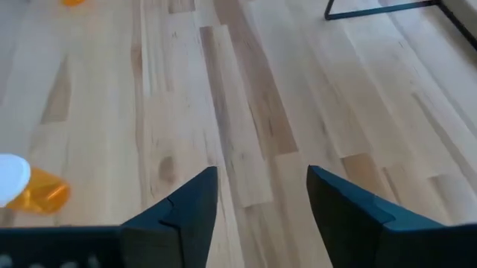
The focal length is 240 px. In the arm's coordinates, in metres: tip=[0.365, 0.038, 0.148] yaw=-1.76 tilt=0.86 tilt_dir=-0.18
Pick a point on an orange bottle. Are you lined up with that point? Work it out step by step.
Orange bottle: at (33, 190)
Spot straight below the gripper: (253, 225)
Error right in the picture ≈ -0.202 m
Error up in the picture ≈ 0.023 m
Picture right, in the arm's axes = (cos(yaw), sin(yaw)) = (cos(-1.76), sin(-1.76)) = (-0.188, -0.982)
Picture up, in the arm's axes = (-sin(yaw), cos(yaw)) = (0.982, -0.188)
Move = error right × picture right + error up × picture up = -0.202 × (-0.188, -0.982) + 0.023 × (0.982, -0.188) = (0.061, 0.194) m
Goal = tip + move = (0.365, 0.038) + (0.061, 0.194) = (0.426, 0.232) m
Length of the move = √(0.061² + 0.194²) = 0.203 m
Lined up (within 0.02 m)? 0.203 ≥ 0.02, so no
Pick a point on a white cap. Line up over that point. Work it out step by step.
White cap: at (16, 171)
Spot straight below the gripper: (253, 225)
Error right in the picture ≈ -0.202 m
Error up in the picture ≈ 0.033 m
Picture right, in the arm's axes = (cos(yaw), sin(yaw)) = (cos(-1.76), sin(-1.76)) = (-0.188, -0.982)
Picture up, in the arm's axes = (-sin(yaw), cos(yaw)) = (0.982, -0.188)
Move = error right × picture right + error up × picture up = -0.202 × (-0.188, -0.982) + 0.033 × (0.982, -0.188) = (0.070, 0.192) m
Goal = tip + move = (0.365, 0.038) + (0.070, 0.192) = (0.435, 0.230) m
Length of the move = √(0.070² + 0.192²) = 0.204 m
Already lined up (within 0.02 m)? 0.204 ≥ 0.02, so no
